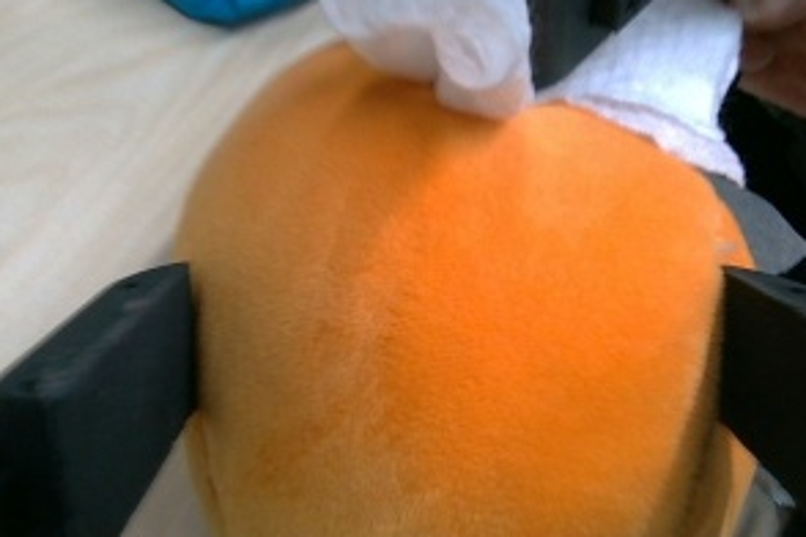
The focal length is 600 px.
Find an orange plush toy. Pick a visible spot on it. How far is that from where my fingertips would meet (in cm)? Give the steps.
Where the fingertips would meet: at (448, 292), depth ≈ 11.4 cm
Orange plush toy: at (456, 428), depth ≈ 7.9 cm
Ahead = object depth - fingertip depth = 7.9 - 11.4 = -3.5 cm
Right of the fingertips ≈ -0.2 cm
Down from the fingertips ≈ 1.6 cm
Distance = √(ahead² + right² + down²) = √((-3.5)² + (-0.2)² + 1.6²) = 3.9 cm
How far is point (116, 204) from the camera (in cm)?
18.3
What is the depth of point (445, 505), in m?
0.069
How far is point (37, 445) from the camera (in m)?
0.057
